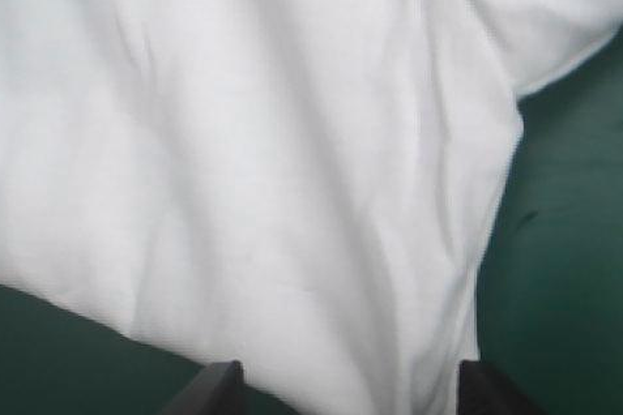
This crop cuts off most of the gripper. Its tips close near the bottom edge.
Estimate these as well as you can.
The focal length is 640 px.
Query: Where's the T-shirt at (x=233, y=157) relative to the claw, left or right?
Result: left
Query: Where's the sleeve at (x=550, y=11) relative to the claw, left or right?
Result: right
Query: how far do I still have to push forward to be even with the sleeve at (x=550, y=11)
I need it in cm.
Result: 6.2
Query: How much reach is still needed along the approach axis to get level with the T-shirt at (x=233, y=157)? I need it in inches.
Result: 2.9
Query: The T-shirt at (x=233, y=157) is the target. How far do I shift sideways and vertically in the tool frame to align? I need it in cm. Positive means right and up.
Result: (-3.1, 3.1)
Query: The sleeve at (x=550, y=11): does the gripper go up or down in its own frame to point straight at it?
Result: up
